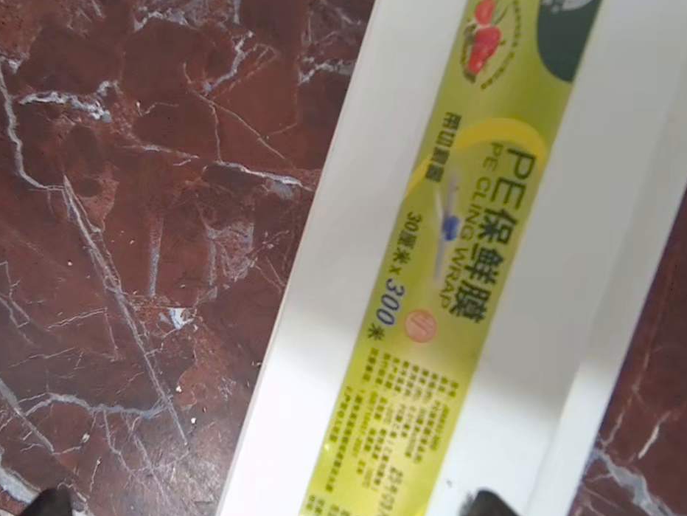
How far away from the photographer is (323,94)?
0.736ft

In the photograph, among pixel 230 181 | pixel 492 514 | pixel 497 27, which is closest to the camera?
pixel 492 514

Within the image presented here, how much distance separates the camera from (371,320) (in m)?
0.158

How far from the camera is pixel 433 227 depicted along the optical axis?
0.154m

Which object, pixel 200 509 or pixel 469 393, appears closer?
pixel 469 393

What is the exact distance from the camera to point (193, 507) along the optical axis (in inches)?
9.38

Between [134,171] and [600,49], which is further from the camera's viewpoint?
[134,171]

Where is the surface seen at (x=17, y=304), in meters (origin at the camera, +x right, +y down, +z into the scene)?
(-0.175, 0.024, 0.243)

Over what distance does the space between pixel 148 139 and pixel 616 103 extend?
0.191 metres

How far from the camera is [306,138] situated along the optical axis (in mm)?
226

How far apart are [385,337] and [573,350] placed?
0.172ft

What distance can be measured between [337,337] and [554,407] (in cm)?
6.5

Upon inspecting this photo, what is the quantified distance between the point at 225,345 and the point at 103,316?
0.066 meters

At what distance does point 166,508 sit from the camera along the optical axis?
240 mm

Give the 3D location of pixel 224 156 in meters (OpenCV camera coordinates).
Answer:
(-0.058, -0.045, 0.230)

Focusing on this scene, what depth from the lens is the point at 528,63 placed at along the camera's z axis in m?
0.149

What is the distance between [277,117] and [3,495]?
237 mm

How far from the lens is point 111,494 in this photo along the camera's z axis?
0.242 m

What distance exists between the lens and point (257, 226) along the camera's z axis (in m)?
0.230

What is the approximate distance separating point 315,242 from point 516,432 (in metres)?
0.079

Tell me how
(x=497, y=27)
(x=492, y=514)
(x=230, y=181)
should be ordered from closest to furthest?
(x=492, y=514) < (x=497, y=27) < (x=230, y=181)

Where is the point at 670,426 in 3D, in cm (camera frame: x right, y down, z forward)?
(12.3, 6.0, 21.9)

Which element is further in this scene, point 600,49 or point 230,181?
point 230,181
